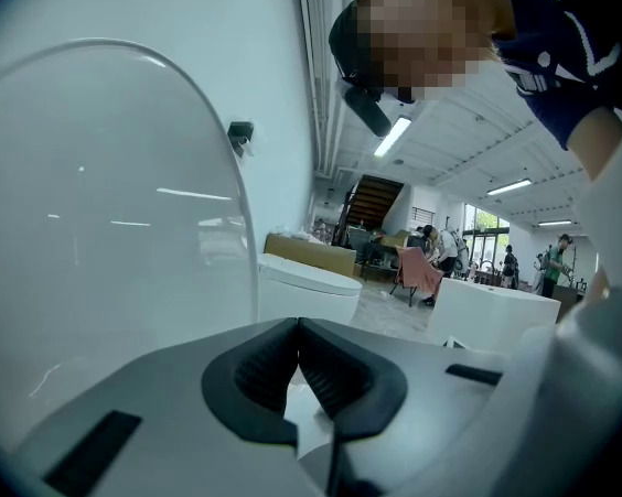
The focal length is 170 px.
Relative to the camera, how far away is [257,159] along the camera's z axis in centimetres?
97.0

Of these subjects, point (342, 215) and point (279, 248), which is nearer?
point (279, 248)

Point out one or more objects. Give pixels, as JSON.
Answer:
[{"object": "lid", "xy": [87, 235]}]

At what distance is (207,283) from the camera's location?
193mm

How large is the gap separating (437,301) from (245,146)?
7.223ft

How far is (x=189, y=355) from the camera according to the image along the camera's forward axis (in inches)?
2.19

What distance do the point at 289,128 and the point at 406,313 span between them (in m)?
2.664

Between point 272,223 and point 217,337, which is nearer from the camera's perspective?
point 217,337

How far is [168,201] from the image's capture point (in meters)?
0.136

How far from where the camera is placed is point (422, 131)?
2.339m

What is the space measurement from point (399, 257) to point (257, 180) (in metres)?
2.485

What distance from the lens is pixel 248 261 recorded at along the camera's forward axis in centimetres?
27.1

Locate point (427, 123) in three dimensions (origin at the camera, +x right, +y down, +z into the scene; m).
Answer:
(2.036, -2.074, 2.115)

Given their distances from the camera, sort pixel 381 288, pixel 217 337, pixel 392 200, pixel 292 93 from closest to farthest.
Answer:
pixel 217 337 < pixel 292 93 < pixel 381 288 < pixel 392 200

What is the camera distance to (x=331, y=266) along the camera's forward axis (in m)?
1.467

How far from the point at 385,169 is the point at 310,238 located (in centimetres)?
359.9

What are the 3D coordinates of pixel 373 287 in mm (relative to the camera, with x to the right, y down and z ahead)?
(1277, 795, 3312)

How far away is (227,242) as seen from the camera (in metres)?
0.230
